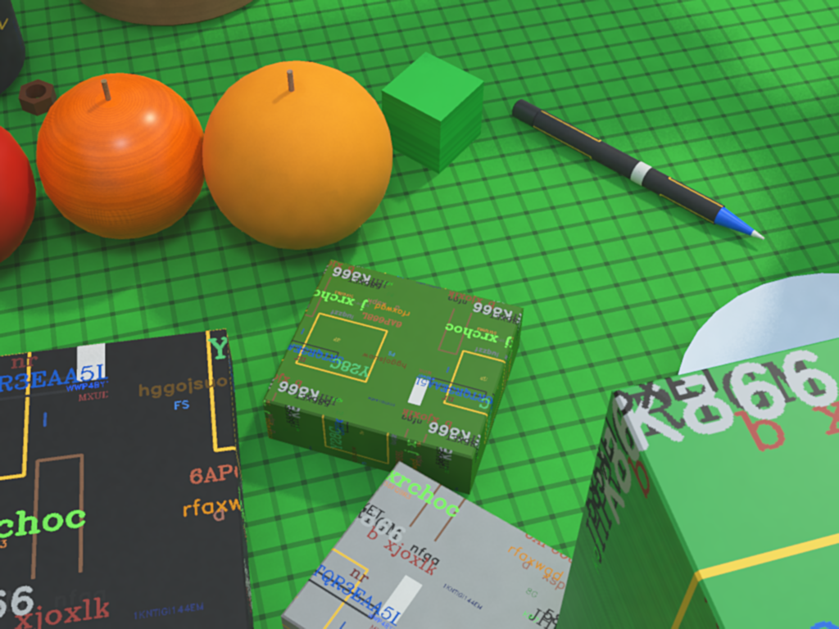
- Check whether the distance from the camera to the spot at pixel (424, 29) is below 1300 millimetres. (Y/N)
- Y
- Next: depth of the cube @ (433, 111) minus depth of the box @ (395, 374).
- With the box @ (395, 374) set to zero depth, the cube @ (433, 111) sits at 84 millimetres.
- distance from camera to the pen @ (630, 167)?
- The camera is separated from the pen @ (630, 167) by 583 millimetres.
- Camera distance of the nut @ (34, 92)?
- In camera coordinates, the nut @ (34, 92) has a depth of 620 millimetres.
